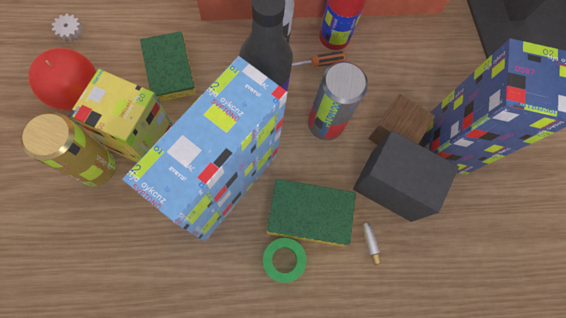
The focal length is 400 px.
(1) If you measured straight from the box located at x=120, y=115 to the can located at x=337, y=100 with a ruler, what would you get? (Unit: inches) Round it.
Solution: 9
(2) The surface at x=344, y=0 — depth? (Unit: inches) Round it.
Solution: 20
(3) Verify: the can located at x=337, y=100 has smaller depth from the camera than the surface at x=219, y=252.
Solution: Yes.
(4) depth of the box located at x=120, y=115
(Unit: inches) Round it.
Solution: 17
(5) Give me the depth of the surface at x=397, y=223. (Unit: inches) Round it.
Solution: 21
(6) Are the camera and the surface at x=278, y=72 separated by more than 7.2 inches?
Solution: Yes.
(7) I'd like the distance from the camera to the surface at x=349, y=101. (Unit: inches) Round it.
Solution: 17
